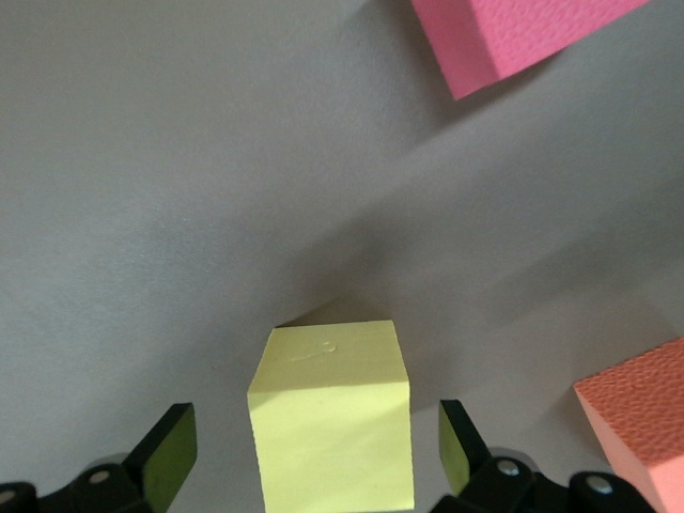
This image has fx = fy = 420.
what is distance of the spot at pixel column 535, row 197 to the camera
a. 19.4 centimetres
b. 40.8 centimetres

a.

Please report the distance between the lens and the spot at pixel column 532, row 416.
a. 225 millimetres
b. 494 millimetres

a.

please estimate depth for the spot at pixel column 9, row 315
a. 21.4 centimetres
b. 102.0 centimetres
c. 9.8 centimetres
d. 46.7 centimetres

a.

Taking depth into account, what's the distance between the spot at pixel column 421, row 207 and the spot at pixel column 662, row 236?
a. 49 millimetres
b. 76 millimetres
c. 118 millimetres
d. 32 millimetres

c.

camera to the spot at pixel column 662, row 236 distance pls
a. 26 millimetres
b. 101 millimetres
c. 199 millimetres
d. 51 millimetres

c.

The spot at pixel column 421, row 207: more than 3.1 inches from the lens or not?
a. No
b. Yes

b.

